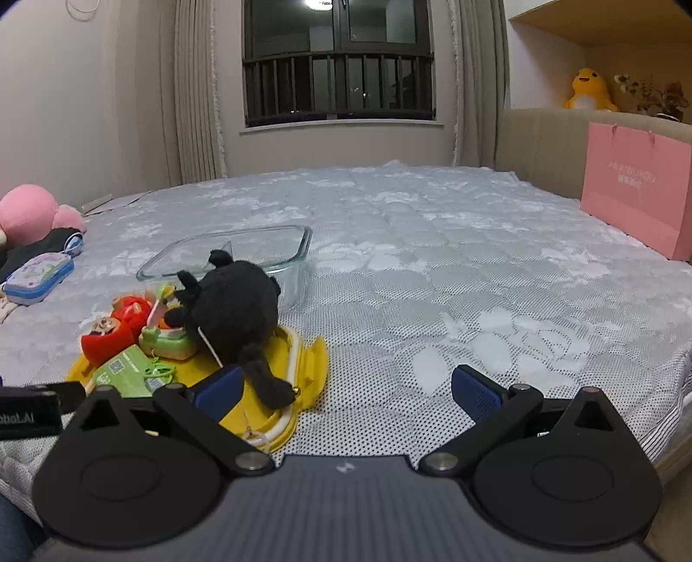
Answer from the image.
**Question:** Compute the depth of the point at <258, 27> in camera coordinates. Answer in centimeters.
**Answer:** From the viewpoint of this photo, the point at <258, 27> is 169.8 centimeters away.

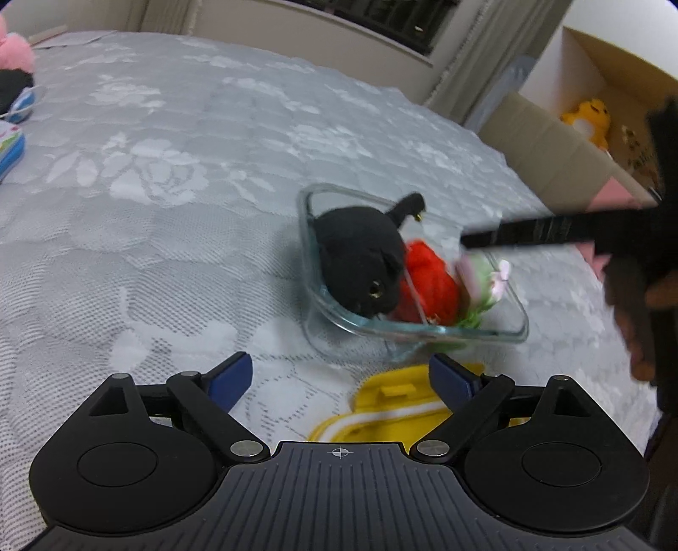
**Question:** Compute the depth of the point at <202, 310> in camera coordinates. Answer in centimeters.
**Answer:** From the viewpoint of this photo, the point at <202, 310> is 18.5 centimeters away.

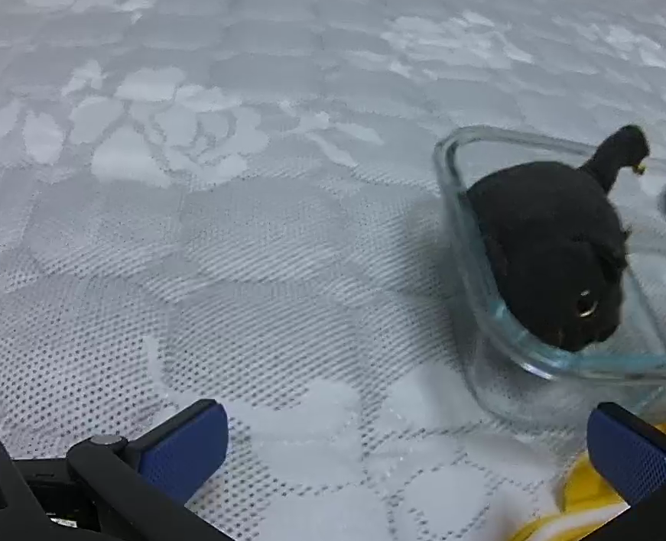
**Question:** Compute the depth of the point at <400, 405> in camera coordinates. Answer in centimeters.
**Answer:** From the viewpoint of this photo, the point at <400, 405> is 20.3 centimeters away.

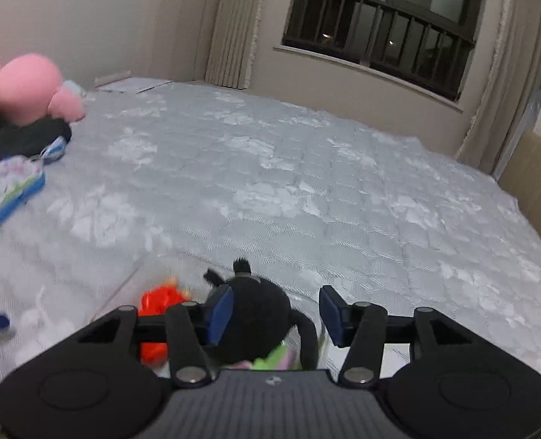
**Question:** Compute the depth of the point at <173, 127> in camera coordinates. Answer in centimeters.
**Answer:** From the viewpoint of this photo, the point at <173, 127> is 52.5 centimeters away.

